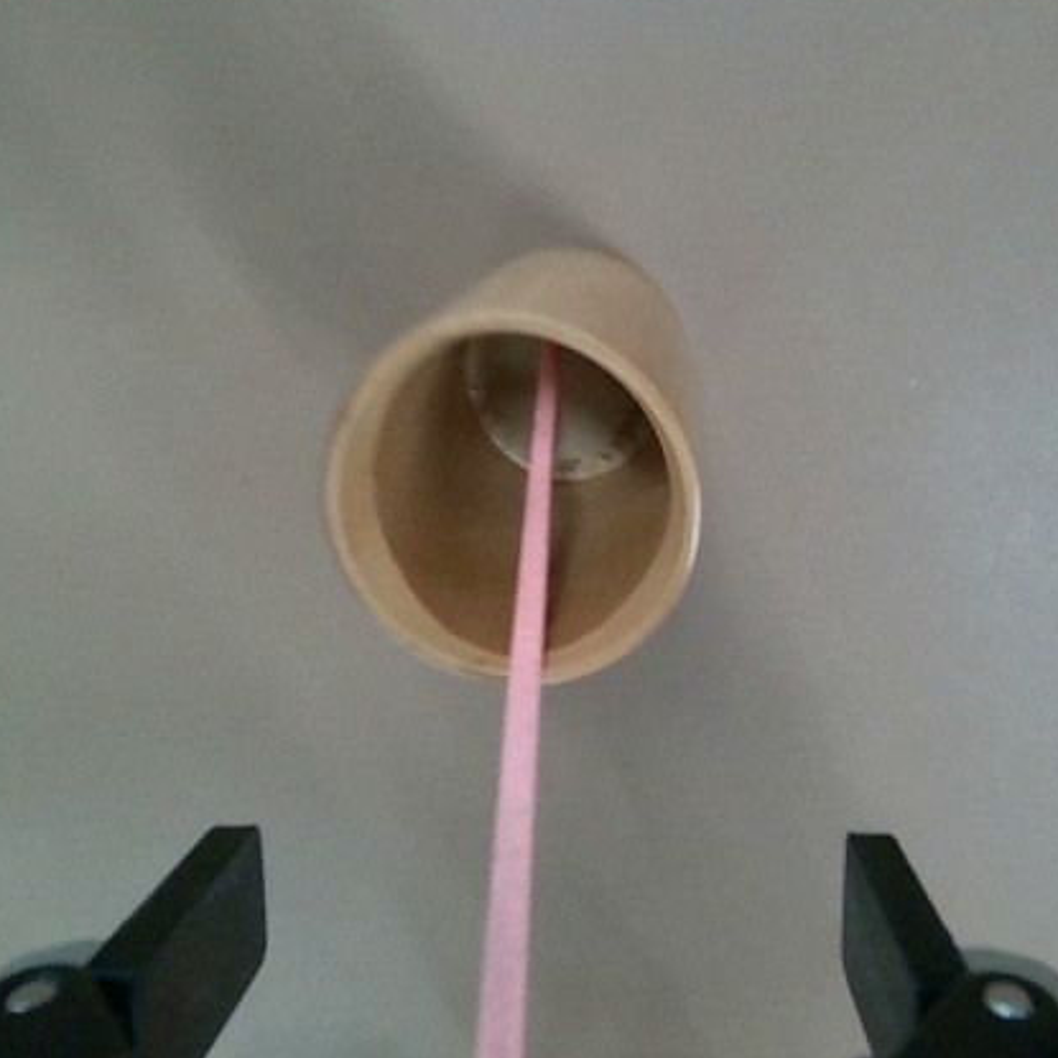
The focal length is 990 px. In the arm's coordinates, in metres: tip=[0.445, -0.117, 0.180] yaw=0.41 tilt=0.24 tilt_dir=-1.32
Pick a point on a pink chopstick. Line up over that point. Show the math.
Pink chopstick: pixel (529, 750)
Going straight down, the gripper lands at: (583, 690)
Error right in the picture: about -0.010 m
Error up in the picture: about -0.002 m
Picture right, in the arm's axes = (cos(yaw), sin(yaw)) = (cos(0.41), sin(0.41)) = (0.917, 0.399)
Picture up, in the arm's axes = (-sin(yaw), cos(yaw)) = (-0.399, 0.917)
Move = error right * picture right + error up * picture up = -0.010 * (0.917, 0.399) + (-0.002) * (-0.399, 0.917) = (-0.008, -0.006) m
Target = tip + move = (0.445, -0.117) + (-0.008, -0.006) = (0.437, -0.123) m
Distance to move = sqrt((-0.008)^2 + (-0.006)^2) = 0.010 m
Already lined up (within 0.02 m)? 0.010 < 0.02, so yes
